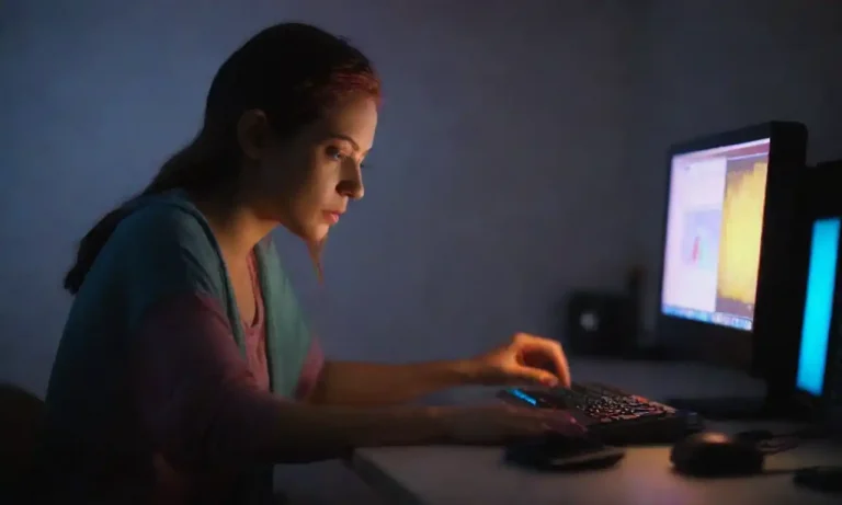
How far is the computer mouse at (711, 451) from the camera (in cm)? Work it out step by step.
Edges: (670, 454), (764, 454)
Actual size ≈ 10.3 cm
Size in the image = 764 − 670 = 94 px
Focal length ≈ 840 px
Distance = focal length × actual size / size in the image = 840 × 10.3 / 94 = 92.0 cm
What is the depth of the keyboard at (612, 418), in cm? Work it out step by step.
Edges: (507, 388), (673, 442)
Actual size ≈ 22.4 cm
Size in the image = √((673 − 507)² + (442 − 388)²) = 175 px
Distance = focal length × actual size / size in the image = 840 × 22.4 / 175 = 107.5 cm
